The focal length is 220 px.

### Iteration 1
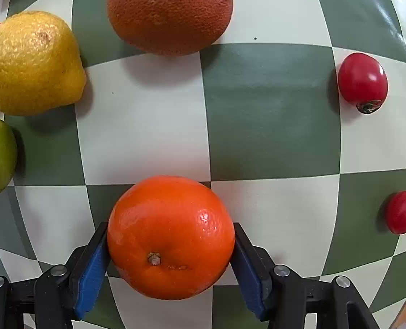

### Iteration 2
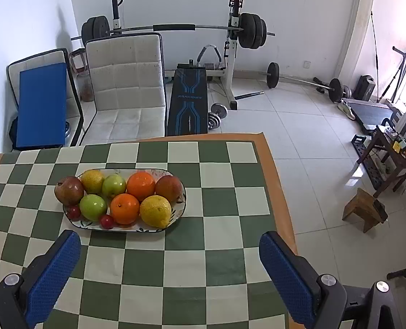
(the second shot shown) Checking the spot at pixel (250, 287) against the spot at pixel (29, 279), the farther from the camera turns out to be the spot at pixel (250, 287).
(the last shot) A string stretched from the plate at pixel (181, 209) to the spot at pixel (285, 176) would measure 1.253 m.
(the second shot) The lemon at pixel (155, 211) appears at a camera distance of 0.402 m.
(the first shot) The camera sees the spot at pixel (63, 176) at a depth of 0.129 m.
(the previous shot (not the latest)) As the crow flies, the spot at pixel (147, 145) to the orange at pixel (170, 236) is 0.059 m.
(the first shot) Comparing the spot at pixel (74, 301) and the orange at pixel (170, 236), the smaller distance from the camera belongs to the spot at pixel (74, 301).
